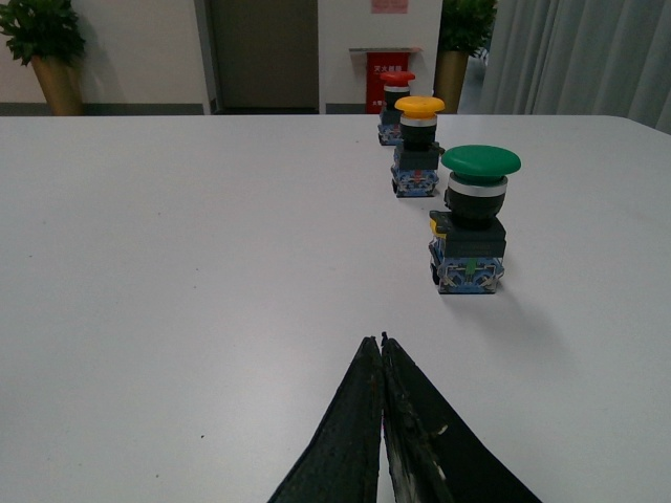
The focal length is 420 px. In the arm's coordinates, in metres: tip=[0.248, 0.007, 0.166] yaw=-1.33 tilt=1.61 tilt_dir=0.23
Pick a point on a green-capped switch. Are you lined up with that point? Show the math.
Green-capped switch: pixel (474, 220)
Spot straight below the gripper: below the picture
Offset right in the picture ≈ 0.064 m
Offset up in the picture ≈ 0.123 m
Picture right, in the arm's axes = (cos(yaw), sin(yaw)) = (cos(-1.33), sin(-1.33)) = (0.238, -0.971)
Picture up, in the arm's axes = (-sin(yaw), cos(yaw)) = (0.971, 0.238)
Move = offset right · picture right + offset up · picture up = 0.064 · (0.238, -0.971) + 0.123 · (0.971, 0.238) = (0.135, -0.033) m
Target = tip + move = (0.248, 0.007) + (0.135, -0.033) = (0.383, -0.026) m
Distance to move = √(0.135² + (-0.033)²) = 0.139 m
Lined up (within 0.02 m)? 0.139 ≥ 0.02, so no
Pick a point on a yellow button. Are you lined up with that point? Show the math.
Yellow button: pixel (418, 148)
Spot straight below the gripper: below the picture
Offset right in the picture ≈ 0.059 m
Offset up in the picture ≈ 0.260 m
Picture right, in the arm's axes = (cos(yaw), sin(yaw)) = (cos(-1.33), sin(-1.33)) = (0.238, -0.971)
Picture up, in the arm's axes = (-sin(yaw), cos(yaw)) = (0.971, 0.238)
Move = offset right · picture right + offset up · picture up = 0.059 · (0.238, -0.971) + 0.260 · (0.971, 0.238) = (0.267, 0.005) m
Target = tip + move = (0.248, 0.007) + (0.267, 0.005) = (0.515, 0.012) m
Distance to move = √(0.267² + 0.005²) = 0.267 m
Lined up (within 0.02 m)? 0.267 ≥ 0.02, so no
